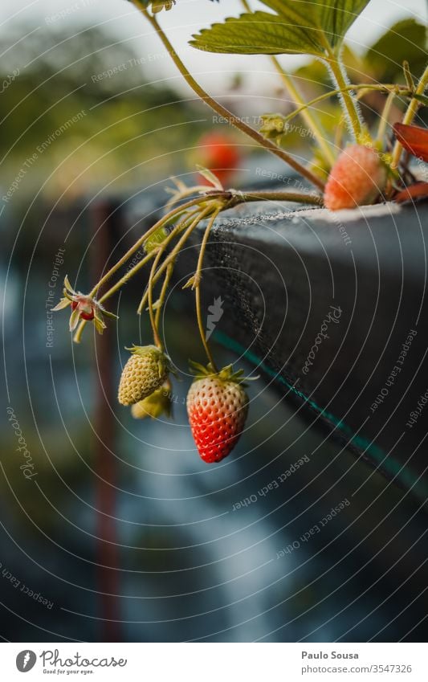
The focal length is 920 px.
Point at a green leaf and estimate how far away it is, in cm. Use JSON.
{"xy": [258, 36], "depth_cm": 37.8}
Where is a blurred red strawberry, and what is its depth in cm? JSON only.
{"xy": [218, 157], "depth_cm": 68.8}
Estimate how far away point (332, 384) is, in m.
0.35
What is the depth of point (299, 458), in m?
0.68
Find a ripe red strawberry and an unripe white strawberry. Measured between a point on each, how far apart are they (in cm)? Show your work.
Ripe red strawberry: pixel (217, 411), depth: about 39.6 cm
Unripe white strawberry: pixel (355, 178), depth: about 36.1 cm
Gap in the image plane: about 10.9 cm
Depth gap = 39.6 - 36.1 = 3.5 cm
Total distance = sqrt(gap in the image plane^2 + depth gap^2) = sqrt(10.9^2 + 3.5^2) = 11.4 cm
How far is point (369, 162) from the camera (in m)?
0.36
